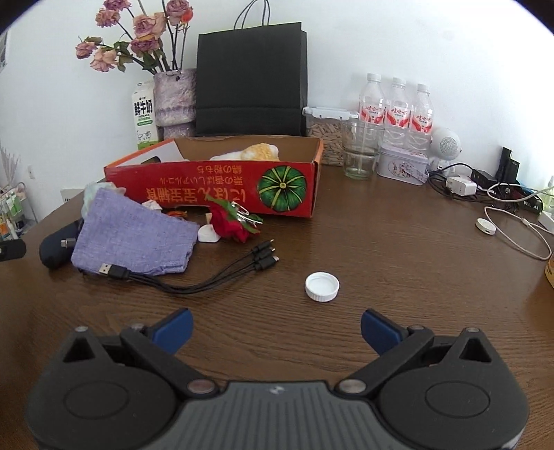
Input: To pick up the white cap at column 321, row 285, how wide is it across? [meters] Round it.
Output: My estimate is 0.03 meters.
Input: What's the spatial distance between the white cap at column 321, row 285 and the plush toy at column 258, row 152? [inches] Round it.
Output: Estimated: 9 inches.
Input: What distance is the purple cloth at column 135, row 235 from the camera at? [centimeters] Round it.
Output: It's 26 centimeters away.
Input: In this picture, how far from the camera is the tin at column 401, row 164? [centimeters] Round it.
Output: That's 47 centimeters.
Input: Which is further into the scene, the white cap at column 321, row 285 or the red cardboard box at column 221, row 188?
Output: It's the red cardboard box.
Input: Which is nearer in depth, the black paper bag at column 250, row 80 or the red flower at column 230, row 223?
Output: That would be the red flower.
